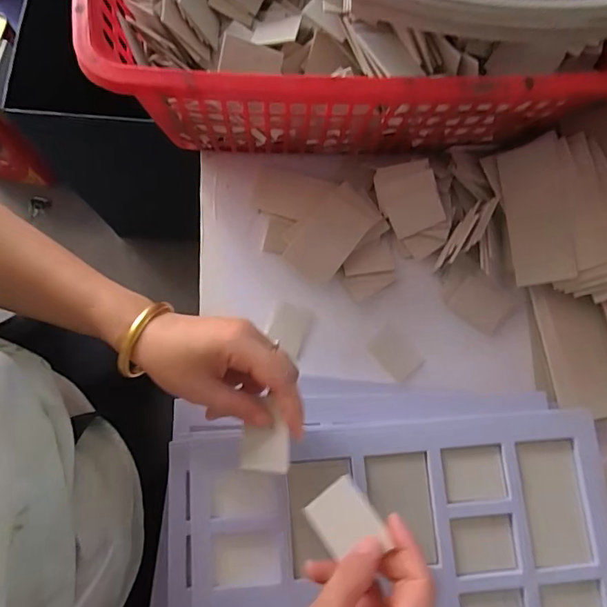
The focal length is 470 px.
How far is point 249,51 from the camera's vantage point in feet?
1.347

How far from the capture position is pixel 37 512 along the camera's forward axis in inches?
12.23

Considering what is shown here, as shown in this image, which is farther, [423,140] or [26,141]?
[26,141]

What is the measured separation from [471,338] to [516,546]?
188 millimetres

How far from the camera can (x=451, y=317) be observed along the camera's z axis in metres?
0.481

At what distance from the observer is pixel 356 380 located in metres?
0.451

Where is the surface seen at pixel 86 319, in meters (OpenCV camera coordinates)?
(-0.161, 0.012, 0.346)

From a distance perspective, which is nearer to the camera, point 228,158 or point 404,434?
point 404,434

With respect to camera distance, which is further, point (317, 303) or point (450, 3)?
point (317, 303)

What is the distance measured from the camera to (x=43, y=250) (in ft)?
1.143

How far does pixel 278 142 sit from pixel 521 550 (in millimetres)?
432

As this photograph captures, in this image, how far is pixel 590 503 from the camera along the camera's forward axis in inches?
15.65

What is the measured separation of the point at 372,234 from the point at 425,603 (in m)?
0.327

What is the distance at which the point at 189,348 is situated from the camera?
31.8cm

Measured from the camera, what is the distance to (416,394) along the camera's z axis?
0.439 metres

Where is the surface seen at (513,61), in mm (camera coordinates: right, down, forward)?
(184, -212, 408)

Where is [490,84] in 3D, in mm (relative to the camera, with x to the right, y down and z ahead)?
(144, -169, 359)

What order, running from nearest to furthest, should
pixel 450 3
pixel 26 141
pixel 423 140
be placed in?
pixel 450 3, pixel 423 140, pixel 26 141

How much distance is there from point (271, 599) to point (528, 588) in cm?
20.7

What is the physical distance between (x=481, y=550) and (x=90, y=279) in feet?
1.245

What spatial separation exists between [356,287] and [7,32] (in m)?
1.049

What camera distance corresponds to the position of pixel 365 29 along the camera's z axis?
0.397 meters

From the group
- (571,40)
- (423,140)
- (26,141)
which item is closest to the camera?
(571,40)
